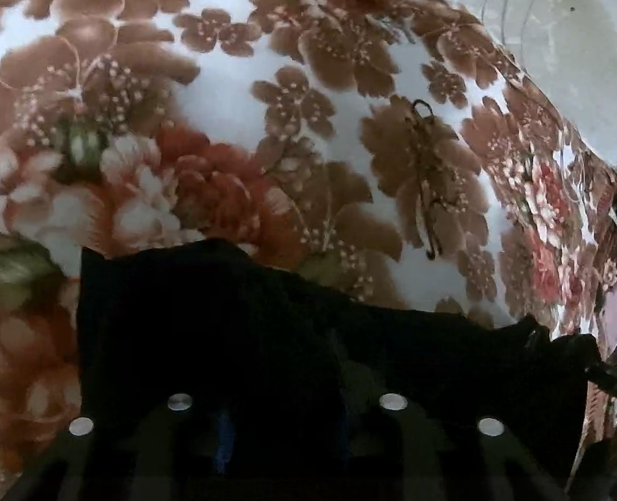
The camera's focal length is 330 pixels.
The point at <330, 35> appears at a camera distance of 32.2 centimeters.
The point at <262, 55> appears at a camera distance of 27.7 centimeters.
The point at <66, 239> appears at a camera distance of 16.2 centimeters.
